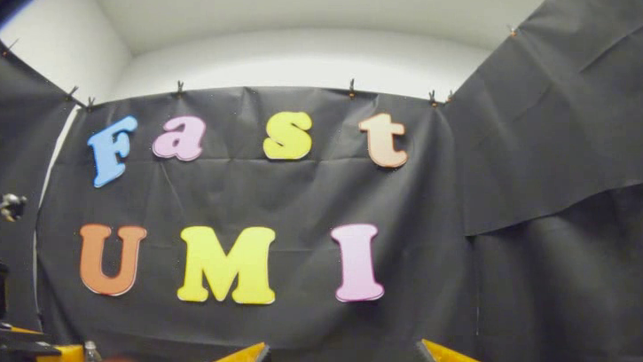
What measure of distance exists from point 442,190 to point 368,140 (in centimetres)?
36.7

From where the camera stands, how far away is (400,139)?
45.19 inches

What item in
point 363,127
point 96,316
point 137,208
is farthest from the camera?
point 363,127

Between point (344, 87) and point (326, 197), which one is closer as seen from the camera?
point (326, 197)

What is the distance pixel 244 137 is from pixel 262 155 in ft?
0.414

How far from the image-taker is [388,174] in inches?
42.44

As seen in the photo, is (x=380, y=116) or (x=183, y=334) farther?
(x=380, y=116)

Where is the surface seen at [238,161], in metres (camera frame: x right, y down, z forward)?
(-0.319, -0.092, 1.069)

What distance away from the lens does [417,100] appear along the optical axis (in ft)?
4.154

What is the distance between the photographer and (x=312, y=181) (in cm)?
106.4

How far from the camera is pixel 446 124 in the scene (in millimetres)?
1180

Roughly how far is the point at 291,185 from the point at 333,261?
346 mm

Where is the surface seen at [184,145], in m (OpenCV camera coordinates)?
(-0.555, -0.185, 1.073)

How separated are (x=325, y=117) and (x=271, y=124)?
8.75 inches

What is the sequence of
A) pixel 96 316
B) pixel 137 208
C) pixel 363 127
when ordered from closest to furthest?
pixel 96 316 < pixel 137 208 < pixel 363 127

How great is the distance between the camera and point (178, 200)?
38.86 inches

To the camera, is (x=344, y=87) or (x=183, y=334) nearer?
(x=183, y=334)

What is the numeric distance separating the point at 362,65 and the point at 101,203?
1.484 meters

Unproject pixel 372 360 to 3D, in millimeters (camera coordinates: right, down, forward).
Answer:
(177, 687, 778)

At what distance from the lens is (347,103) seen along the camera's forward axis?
1229 mm

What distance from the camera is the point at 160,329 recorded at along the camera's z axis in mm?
744

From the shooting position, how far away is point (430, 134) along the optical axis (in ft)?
3.746

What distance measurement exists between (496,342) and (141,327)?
4.058 feet
